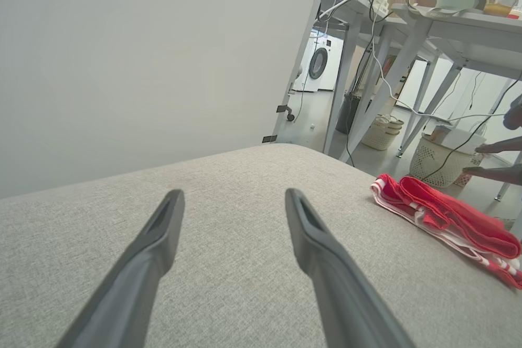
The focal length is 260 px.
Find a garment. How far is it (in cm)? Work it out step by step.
Pixel: (451, 220)
Edges: (444, 242), (467, 205)
Size in the image = sqrt((467 - 444)^2 + (242 - 205)^2) = 44 px
Actual size ≈ 5.5 cm
Depth = focal length * actual size / size in the image = 260 * 5.5 / 44 = 32.5 cm
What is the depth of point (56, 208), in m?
0.23
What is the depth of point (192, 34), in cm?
46.8
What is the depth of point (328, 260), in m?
0.07
